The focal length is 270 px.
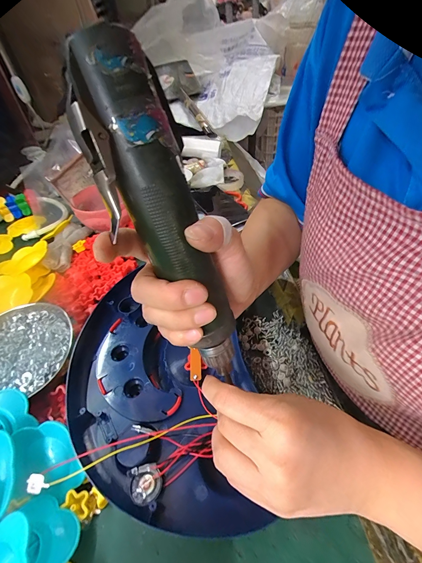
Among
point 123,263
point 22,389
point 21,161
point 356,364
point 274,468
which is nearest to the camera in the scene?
point 274,468

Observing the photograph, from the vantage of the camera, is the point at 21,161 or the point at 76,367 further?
the point at 21,161

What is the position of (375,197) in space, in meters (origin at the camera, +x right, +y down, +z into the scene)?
(0.105, -0.053, 0.169)

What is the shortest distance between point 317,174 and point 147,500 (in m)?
0.315

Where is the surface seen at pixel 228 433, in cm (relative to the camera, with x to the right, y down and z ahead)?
(1.2, 10.2, 17.9)

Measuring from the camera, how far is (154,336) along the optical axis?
346 mm

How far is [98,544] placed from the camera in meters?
0.229

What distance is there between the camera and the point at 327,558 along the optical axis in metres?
0.216

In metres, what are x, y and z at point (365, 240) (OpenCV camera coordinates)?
(0.108, -0.028, 0.185)

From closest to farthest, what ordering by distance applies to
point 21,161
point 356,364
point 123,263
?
point 356,364 < point 123,263 < point 21,161

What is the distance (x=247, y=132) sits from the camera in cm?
79.6

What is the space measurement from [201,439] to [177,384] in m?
0.062

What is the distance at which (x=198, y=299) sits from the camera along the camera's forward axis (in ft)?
0.533

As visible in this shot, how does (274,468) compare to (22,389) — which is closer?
(274,468)

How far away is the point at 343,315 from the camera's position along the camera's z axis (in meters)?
0.232

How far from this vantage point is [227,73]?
942 mm

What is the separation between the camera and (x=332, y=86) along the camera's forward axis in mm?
211

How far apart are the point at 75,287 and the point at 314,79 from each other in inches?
15.91

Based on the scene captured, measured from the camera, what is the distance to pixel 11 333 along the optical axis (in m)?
0.331

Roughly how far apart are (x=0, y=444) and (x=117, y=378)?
0.358 feet

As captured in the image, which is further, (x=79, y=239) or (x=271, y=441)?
(x=79, y=239)

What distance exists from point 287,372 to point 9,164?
0.784 metres

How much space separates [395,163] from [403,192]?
0.065ft
